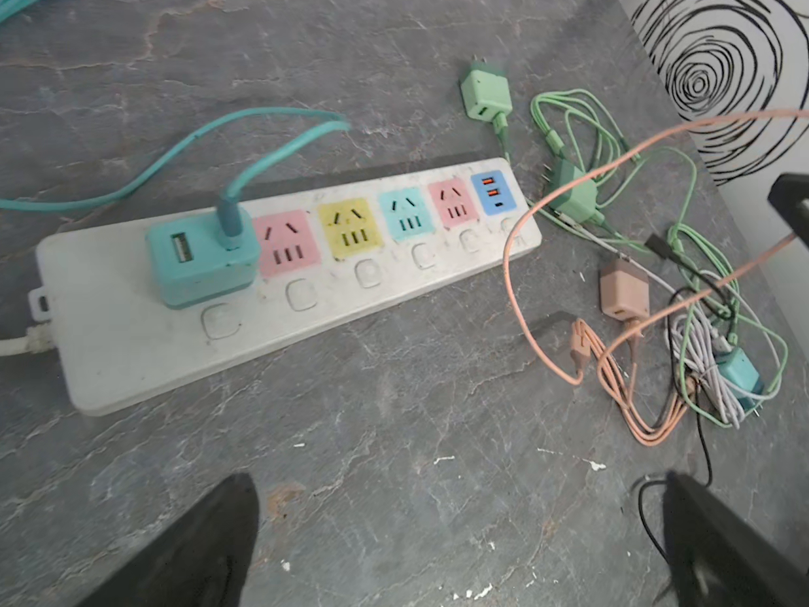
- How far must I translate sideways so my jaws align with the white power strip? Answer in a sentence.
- The side offset from the fingertips to the white power strip works out to 6.2 centimetres to the left.
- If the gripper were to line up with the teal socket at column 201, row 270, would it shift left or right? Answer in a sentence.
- The teal socket at column 201, row 270 is positioned to the gripper's left.
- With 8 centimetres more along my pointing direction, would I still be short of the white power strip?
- Yep.
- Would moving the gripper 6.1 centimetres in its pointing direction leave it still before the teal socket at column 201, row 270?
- Yep.
